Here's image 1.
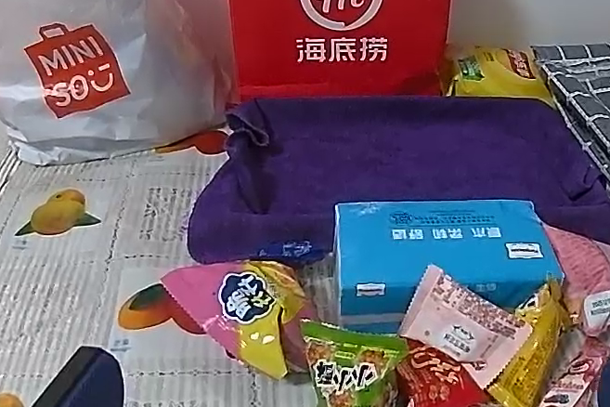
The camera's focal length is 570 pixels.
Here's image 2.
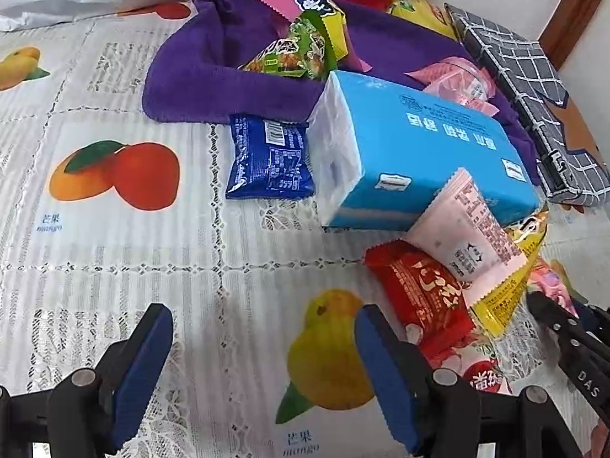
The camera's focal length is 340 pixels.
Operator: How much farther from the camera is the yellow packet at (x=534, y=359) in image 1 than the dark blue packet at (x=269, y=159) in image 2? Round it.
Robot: 14cm
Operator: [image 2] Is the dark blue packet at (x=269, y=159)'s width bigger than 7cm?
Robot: No
